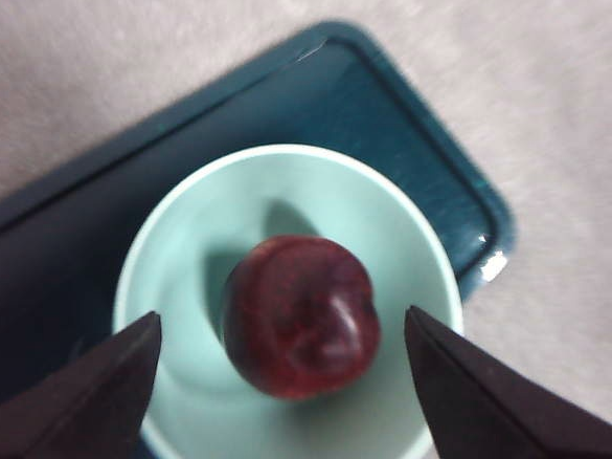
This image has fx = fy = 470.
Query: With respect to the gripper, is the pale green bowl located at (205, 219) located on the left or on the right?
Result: Left
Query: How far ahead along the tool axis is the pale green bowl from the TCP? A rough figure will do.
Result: 83 mm
